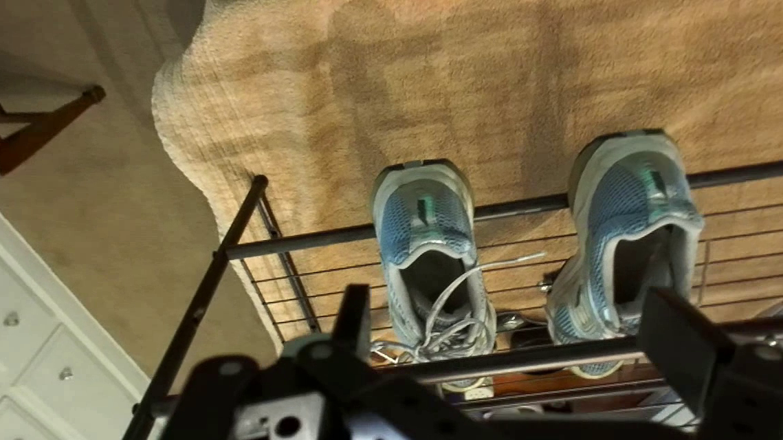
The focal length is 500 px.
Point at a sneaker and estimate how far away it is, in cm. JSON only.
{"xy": [638, 221], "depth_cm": 34.3}
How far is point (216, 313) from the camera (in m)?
1.822
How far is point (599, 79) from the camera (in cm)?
51.9
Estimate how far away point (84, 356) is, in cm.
178.9
